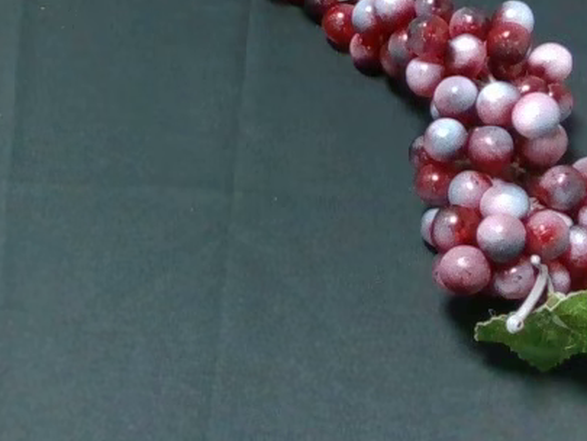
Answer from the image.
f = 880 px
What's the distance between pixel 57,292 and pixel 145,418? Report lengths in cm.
6.8cm
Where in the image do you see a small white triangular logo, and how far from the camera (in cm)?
There isn't a small white triangular logo in this view.
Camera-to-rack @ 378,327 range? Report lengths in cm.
The camera can't see the rack from here.
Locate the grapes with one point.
479,145
